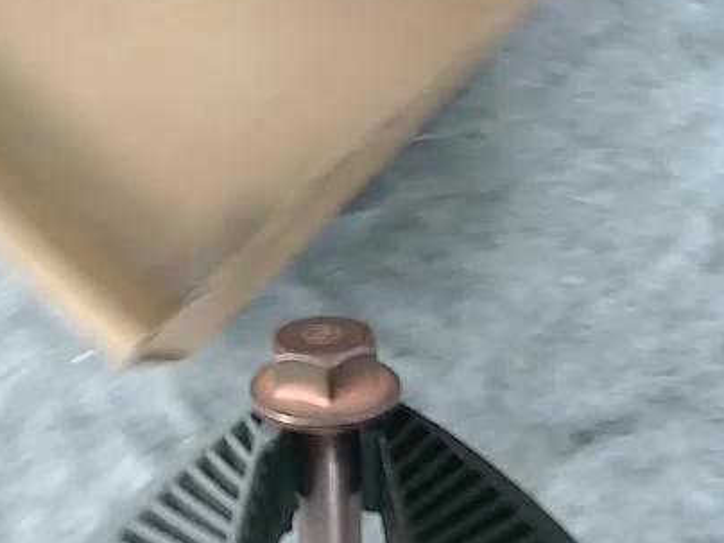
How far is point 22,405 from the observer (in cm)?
18.4

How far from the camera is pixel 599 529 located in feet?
0.554

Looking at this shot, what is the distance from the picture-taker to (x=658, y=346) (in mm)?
168

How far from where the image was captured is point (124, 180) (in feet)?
0.619

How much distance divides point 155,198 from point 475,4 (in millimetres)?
83

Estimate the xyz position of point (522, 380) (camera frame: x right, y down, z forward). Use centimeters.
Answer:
(3.4, 2.3, 17.1)

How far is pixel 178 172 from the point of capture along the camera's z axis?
0.188 metres

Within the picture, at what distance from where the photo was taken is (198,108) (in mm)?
188

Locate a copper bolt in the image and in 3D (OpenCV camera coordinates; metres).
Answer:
(328, 377), at (-0.005, 0.015, 0.112)

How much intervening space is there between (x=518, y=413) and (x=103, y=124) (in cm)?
11.4

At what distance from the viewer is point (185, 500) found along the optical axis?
0.326 feet

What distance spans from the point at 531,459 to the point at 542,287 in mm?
37

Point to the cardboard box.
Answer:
(88, 88)

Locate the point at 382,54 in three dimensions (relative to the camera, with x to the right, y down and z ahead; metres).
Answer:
(0.005, -0.048, 0.184)

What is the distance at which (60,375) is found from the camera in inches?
7.24

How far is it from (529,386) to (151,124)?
0.103m
